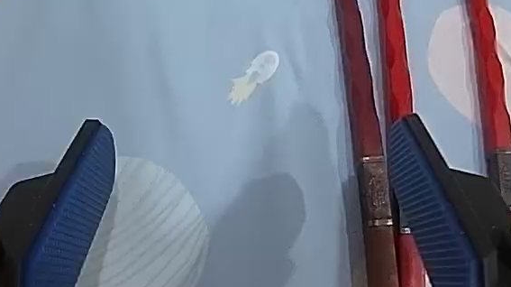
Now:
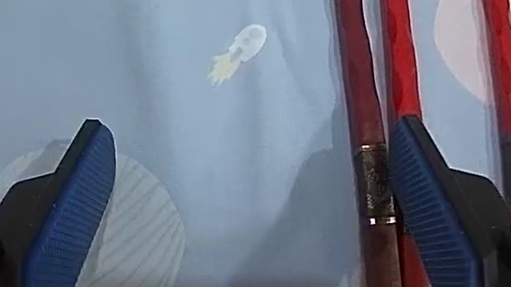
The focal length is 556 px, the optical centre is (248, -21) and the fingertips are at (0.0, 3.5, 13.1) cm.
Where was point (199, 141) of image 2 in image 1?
[219, 154]
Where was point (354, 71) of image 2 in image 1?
[356, 92]
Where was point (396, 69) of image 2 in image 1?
[394, 90]
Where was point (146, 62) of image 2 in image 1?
[172, 84]
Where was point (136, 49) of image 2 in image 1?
[163, 72]
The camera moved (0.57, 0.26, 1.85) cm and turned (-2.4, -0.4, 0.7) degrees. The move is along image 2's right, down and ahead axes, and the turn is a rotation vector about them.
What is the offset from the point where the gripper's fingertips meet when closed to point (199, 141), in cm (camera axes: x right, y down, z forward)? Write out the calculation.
In image 1: (219, 154)
Lens distortion: small
Without the rotation = (219, 154) rotated by (2.4, 0.4, -0.7) degrees = (225, 129)
Shift in x = 225 - 199 = 26 px
Pixels from centre = 225 - 248 = -23 px
Depth = (focal length · move right - pixels from centre · move ahead) / shift = (556 · 0.57 - (-23) · 1.85) / 26 = (316.92 - (-42.55)) / 26 = 359.47 / 26 = 13.8 cm
Right of the camera ≈ -1.3 cm
Down from the camera ≈ 4.2 cm
From the fingertips = (right, down, depth) - fingertips = (-1.3, 4.2, 13.8) - (0.0, 3.5, 13.1) = (-1.3, 0.7, 0.7) cm
Between the fingers? maybe
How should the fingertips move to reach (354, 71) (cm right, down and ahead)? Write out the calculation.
In image 1: (356, 92)
Lens distortion: small
Without the rotation = (356, 92) rotated by (2.4, 0.4, -0.7) degrees = (360, 67)
Shift in x = 360 - 354 = 6 px, too small to triangulate
Depth ≈ 14.1 cm
Right of the camera = (x - centre x) · depth / focal length = (354 - 248) · 14.1 / 556 = 2.7 cm
Down from the camera = (y - centre y) · depth / focal length = (71 - (-21)) · 14.1 / 556 = 2.3 cm
From the fingertips = (right, down, depth) - fingertips = (2.7, 2.3, 14.1) - (0.0, 3.5, 13.1) = (2.7, -1.2, 1.0) cm
Between the fingers? maybe
